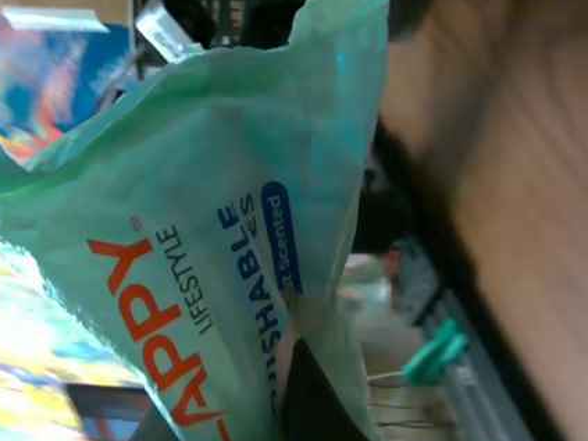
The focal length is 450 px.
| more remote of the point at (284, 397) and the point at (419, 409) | The point at (419, 409) |
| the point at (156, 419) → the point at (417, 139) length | 43.9 centimetres |
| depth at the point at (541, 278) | 31.2 centimetres |
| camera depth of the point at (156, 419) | 6.0 centimetres |
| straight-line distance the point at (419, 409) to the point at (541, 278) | 18.7 centimetres |
